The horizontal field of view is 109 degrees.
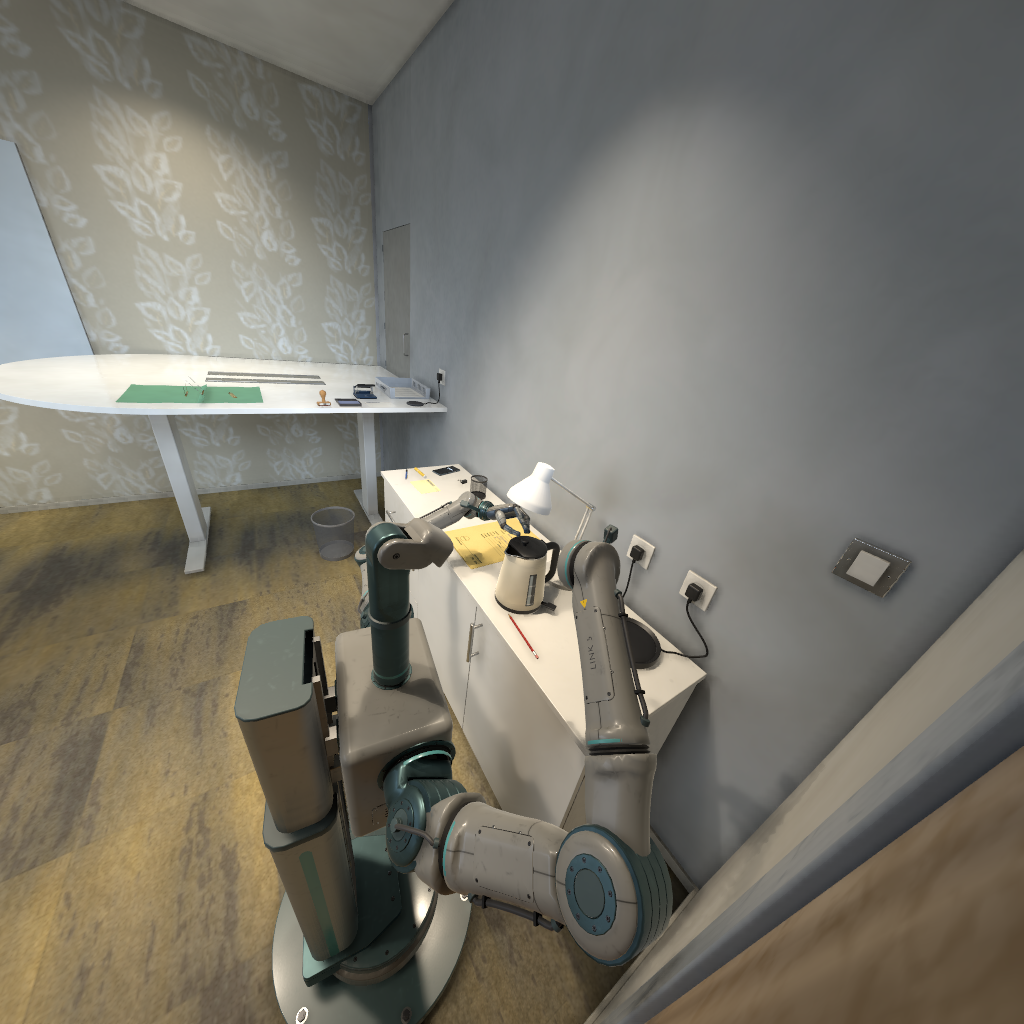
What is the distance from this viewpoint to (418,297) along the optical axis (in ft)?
7.53

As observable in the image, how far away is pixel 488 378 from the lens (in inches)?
68.98

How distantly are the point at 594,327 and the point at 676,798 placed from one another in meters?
1.55

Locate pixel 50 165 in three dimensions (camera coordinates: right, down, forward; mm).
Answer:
(-2430, -1824, 1916)

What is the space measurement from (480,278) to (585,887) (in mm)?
1965

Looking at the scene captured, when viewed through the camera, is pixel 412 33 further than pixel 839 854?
Yes

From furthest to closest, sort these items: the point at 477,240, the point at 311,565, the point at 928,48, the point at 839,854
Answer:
1. the point at 311,565
2. the point at 477,240
3. the point at 928,48
4. the point at 839,854

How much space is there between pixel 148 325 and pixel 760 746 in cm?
378.5

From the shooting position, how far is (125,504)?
2671 mm

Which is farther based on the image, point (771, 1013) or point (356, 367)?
point (356, 367)

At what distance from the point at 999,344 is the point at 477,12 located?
2078 millimetres

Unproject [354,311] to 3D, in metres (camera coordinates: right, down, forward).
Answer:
(-1.268, -1.614, 2.929)

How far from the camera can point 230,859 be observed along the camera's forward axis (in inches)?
44.06

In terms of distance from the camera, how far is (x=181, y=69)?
199.5cm

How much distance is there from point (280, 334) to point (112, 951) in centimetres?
314.5

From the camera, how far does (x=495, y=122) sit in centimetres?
141.9

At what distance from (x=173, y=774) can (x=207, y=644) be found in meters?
0.61

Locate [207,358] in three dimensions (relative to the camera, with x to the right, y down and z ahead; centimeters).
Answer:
(-210.6, -106.2, 251.7)

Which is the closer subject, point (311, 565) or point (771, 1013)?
point (771, 1013)

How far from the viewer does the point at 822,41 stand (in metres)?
0.65

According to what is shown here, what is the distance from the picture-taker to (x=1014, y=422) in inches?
21.36

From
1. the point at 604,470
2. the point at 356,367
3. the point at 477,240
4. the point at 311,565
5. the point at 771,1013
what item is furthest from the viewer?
the point at 356,367

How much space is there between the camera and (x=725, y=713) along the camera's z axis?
3.279 feet
